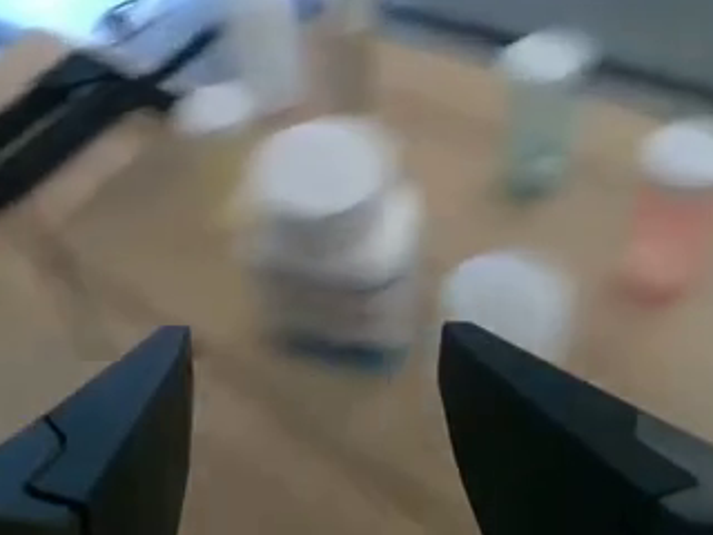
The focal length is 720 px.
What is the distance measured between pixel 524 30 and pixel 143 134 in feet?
5.565

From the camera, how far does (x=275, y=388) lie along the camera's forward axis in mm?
255

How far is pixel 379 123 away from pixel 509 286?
0.519 ft

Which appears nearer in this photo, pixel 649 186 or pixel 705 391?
pixel 649 186

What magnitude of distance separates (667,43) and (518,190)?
74.42 inches

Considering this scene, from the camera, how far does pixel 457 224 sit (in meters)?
0.299

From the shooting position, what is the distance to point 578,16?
2.064 m

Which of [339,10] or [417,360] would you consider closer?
[417,360]

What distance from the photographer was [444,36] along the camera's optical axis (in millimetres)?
2069

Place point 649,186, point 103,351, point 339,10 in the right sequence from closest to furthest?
point 649,186, point 339,10, point 103,351

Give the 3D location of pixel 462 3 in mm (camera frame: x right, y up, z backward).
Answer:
(309, 785, -2162)

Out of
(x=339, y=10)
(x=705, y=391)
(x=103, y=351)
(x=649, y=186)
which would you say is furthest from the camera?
(x=103, y=351)

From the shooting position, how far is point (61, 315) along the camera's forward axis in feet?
1.546

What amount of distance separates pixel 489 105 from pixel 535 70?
8.4 cm

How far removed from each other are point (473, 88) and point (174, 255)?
162mm

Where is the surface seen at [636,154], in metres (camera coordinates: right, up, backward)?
(0.116, 0.048, -0.319)

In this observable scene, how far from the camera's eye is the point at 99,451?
6.5 cm

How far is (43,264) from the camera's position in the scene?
50.1 centimetres

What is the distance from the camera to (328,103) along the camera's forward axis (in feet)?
1.137

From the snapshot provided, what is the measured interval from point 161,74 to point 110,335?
0.823 ft

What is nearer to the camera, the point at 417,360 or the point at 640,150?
the point at 417,360

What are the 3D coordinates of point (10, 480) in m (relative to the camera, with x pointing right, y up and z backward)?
(-0.029, -0.018, -0.059)

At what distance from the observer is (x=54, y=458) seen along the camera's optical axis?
0.063 meters
